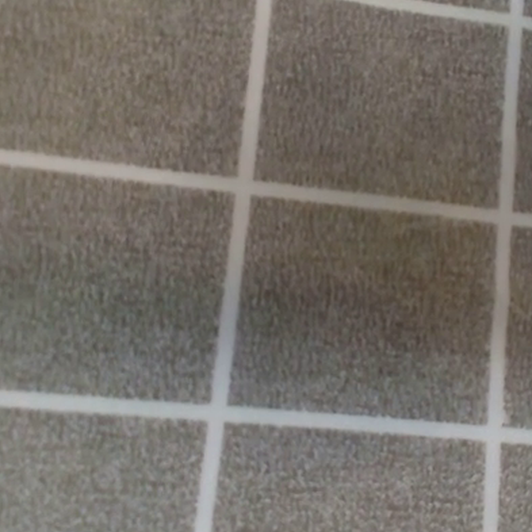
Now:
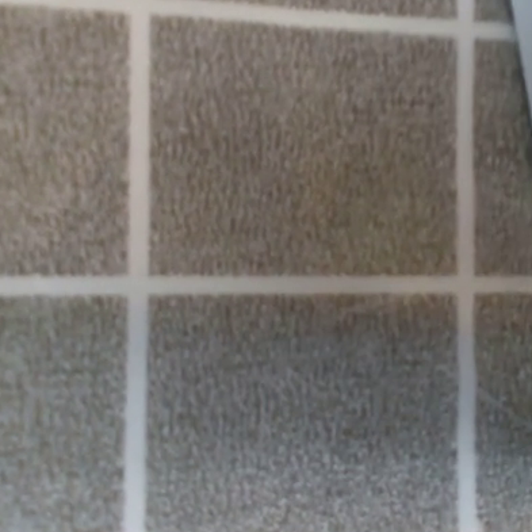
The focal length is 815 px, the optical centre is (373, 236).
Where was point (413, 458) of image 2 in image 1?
[453, 353]
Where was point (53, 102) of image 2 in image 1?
[195, 44]
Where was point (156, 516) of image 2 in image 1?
[240, 369]
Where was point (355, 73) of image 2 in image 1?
[425, 46]
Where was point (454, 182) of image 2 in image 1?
[499, 136]
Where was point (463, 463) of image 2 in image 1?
[494, 363]
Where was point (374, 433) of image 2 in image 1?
[421, 329]
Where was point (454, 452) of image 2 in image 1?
[487, 353]
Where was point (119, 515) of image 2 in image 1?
[211, 364]
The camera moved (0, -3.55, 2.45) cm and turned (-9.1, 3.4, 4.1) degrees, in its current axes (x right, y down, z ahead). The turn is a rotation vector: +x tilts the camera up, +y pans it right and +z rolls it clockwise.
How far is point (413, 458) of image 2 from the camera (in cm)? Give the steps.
Same point in image 1: (453, 353)
Lens distortion: small
Without the rotation = (453, 353) rotated by (9.1, -3.4, -4.1) degrees = (407, 218)
Parallax in y = 218 - 458 = -240 px
Pixels from centre = 218 - 236 = -18 px
Depth = (focal length * move down - pixels from centre * move ahead) / parallax = (815 * (-3.55) - (-18) * 2.45) / (-240) = (-2893.25 - (-44.1)) / (-240) = -2849.15 / (-240) = 11.9 cm
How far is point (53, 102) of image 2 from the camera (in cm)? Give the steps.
Same point in image 1: (195, 44)
Lens distortion: small
Without the rotation = (195, 44) rotated by (9.1, -3.4, -4.1) degrees = (114, -87)
Parallax in y = -87 - 102 = -189 px
Pixels from centre = -87 - 236 = -323 px
Depth = (focal length * move down - pixels from centre * move ahead) / parallax = (815 * (-3.55) - (-323) * 2.45) / (-189) = (-2893.25 - (-791.35)) / (-189) = -2101.9 / (-189) = 11.1 cm
